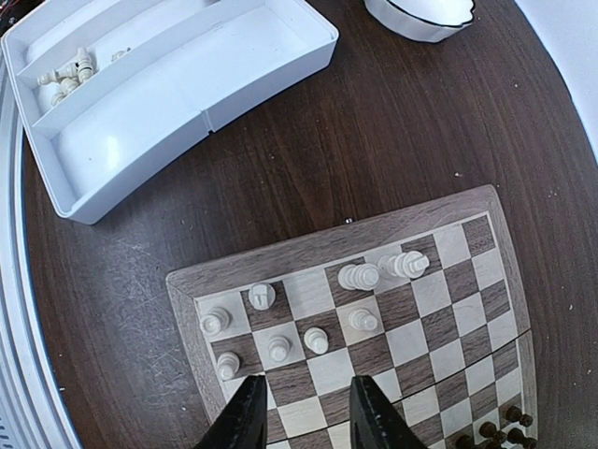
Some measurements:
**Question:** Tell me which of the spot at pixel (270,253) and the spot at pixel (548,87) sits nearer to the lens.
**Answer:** the spot at pixel (270,253)

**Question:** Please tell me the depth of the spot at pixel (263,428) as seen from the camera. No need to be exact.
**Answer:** about 8cm

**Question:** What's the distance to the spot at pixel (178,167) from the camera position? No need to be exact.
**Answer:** about 25cm

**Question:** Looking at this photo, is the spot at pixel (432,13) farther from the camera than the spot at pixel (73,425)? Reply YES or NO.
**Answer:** YES

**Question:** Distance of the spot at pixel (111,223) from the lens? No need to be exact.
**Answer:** about 23cm

